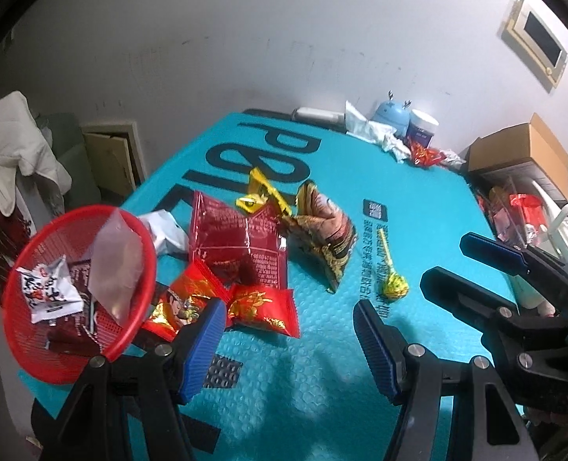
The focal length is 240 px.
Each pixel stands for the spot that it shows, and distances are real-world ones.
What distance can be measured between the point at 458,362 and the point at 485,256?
0.110 meters

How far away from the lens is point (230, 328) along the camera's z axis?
0.193 m

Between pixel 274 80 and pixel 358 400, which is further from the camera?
pixel 274 80

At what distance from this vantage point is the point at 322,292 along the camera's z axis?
9.01 inches

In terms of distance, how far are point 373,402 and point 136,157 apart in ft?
3.225

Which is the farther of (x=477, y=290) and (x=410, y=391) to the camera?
(x=477, y=290)

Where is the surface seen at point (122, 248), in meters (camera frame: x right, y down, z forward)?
(-0.131, 0.013, 0.163)

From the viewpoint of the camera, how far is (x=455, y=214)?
13.94 inches

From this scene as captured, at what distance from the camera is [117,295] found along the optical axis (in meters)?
0.158

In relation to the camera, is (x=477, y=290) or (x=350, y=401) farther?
(x=350, y=401)

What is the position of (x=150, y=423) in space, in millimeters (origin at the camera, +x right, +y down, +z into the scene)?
(-35, 49, 40)

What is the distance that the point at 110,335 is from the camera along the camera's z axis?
0.159 metres

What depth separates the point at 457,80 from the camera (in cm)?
38.5

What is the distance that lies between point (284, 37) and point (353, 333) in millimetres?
604

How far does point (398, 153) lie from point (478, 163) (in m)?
0.256

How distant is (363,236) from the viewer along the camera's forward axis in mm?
289

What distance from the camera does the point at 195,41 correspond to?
465 millimetres
